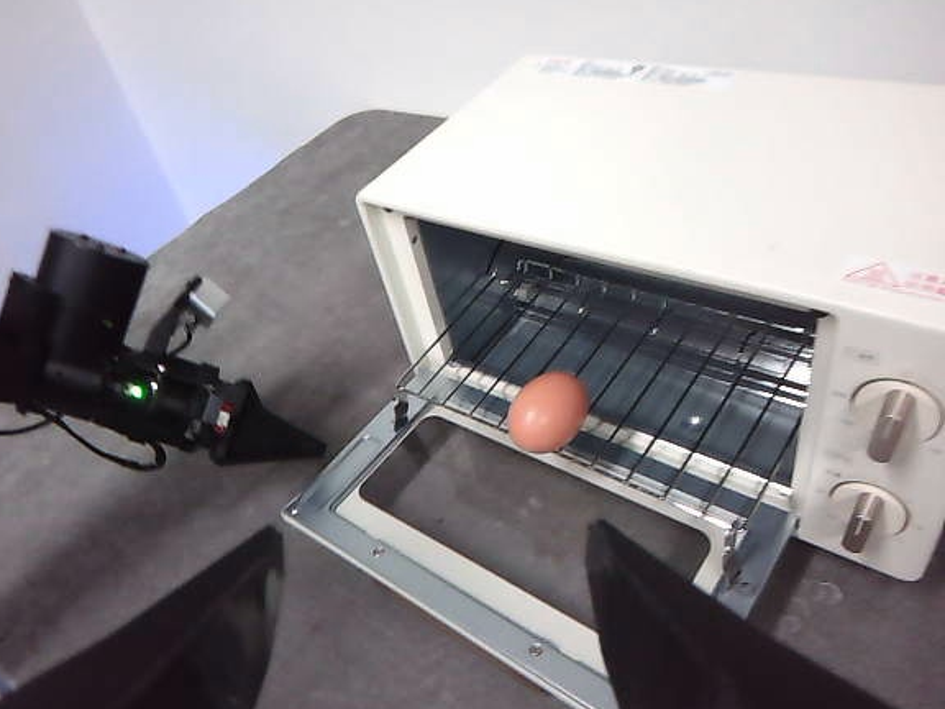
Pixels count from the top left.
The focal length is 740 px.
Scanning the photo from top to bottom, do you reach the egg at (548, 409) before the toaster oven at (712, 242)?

No.

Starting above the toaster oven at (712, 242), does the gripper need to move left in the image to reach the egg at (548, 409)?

Yes.

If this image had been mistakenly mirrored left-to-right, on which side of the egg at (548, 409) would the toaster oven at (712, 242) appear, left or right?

Left.

